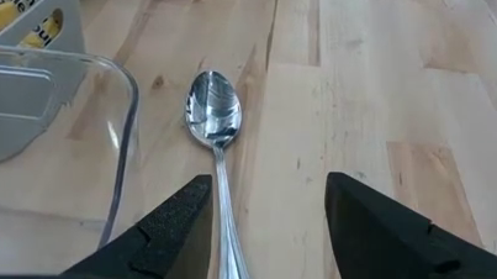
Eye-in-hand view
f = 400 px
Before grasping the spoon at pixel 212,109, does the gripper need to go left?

Yes

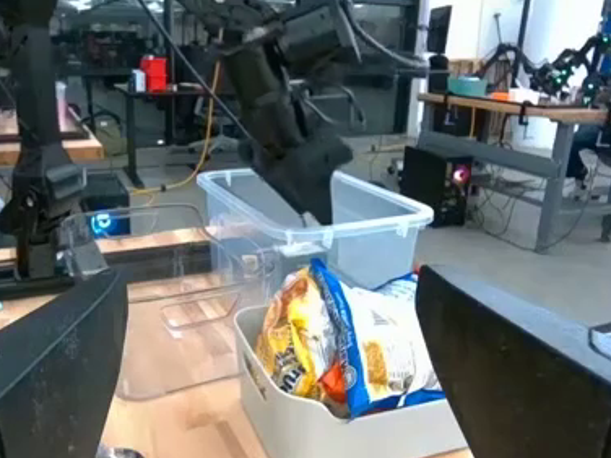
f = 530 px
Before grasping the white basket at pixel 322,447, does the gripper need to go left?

No

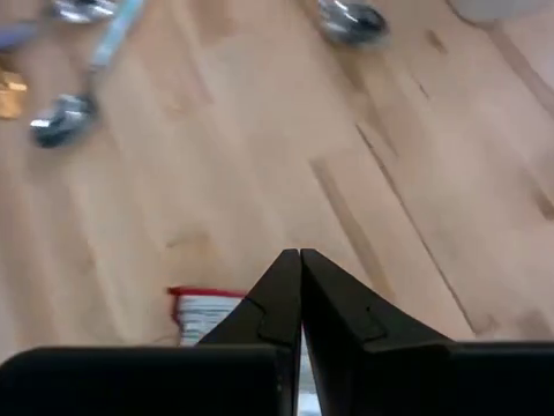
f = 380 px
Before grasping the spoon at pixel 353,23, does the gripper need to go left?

No

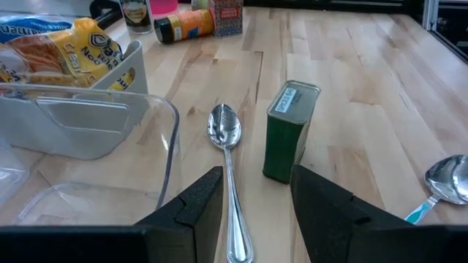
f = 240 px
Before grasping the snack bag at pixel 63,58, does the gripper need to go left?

Yes

